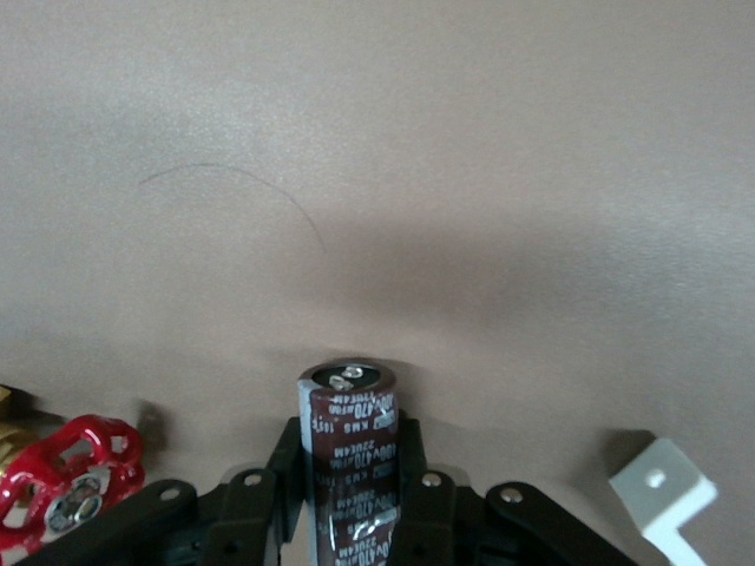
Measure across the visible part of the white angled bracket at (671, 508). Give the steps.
Real size ≈ 2.6 cm
Endpoints: (642, 536), (706, 476)
Apparent size = √((706 − 642)² + (536 − 476)²) = 88 px
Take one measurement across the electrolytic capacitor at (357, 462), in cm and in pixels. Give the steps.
Real size ≈ 2.7 cm
Endpoints: (305, 465), (397, 460)
Apparent size = √((397 − 305)² + (465 − 460)²) = 92 px
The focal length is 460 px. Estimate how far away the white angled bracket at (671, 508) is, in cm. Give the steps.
Depth = focal length × real size / apparent size = 460 × 2.6 / 88 = 13.6 cm
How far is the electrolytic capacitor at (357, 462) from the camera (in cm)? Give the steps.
Depth = focal length × real size / apparent size = 460 × 2.7 / 92 = 13.5 cm
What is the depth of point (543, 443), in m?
0.160
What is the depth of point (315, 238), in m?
0.151
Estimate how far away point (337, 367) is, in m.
0.149
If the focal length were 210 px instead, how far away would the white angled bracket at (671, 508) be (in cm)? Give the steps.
Depth = focal length × real size / apparent size = 210 × 2.6 / 88 = 6.2 cm
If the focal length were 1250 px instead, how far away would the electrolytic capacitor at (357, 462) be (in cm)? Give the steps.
Depth = focal length × real size / apparent size = 1250 × 2.7 / 92 = 36.7 cm
